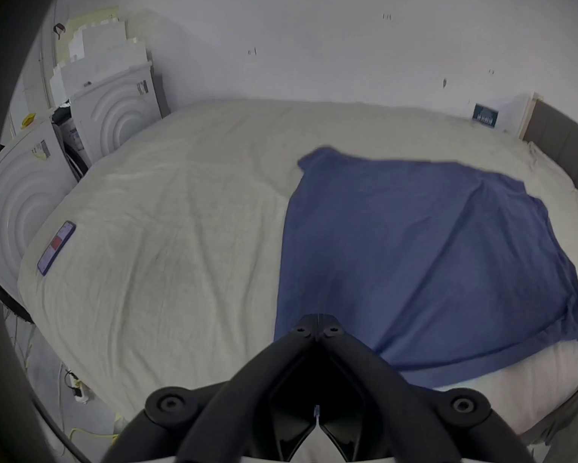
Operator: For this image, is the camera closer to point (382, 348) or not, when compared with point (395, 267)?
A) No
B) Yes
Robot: B
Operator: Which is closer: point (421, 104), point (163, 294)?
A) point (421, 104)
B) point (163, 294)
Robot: B
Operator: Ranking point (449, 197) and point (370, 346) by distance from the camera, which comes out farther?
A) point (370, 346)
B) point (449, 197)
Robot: B
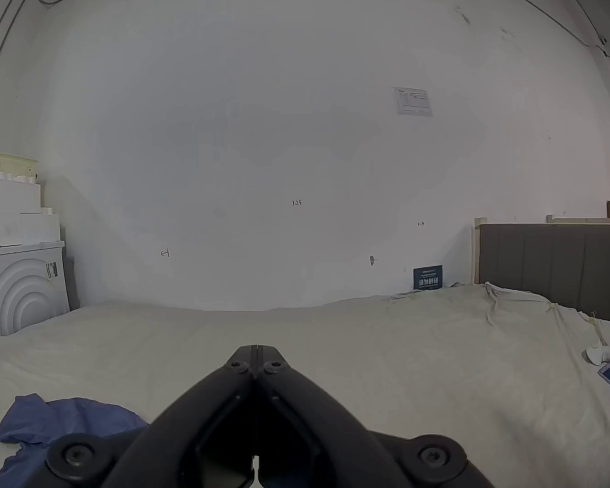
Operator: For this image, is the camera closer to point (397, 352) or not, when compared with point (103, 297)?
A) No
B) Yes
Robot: B
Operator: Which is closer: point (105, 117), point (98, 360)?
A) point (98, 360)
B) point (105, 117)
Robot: A
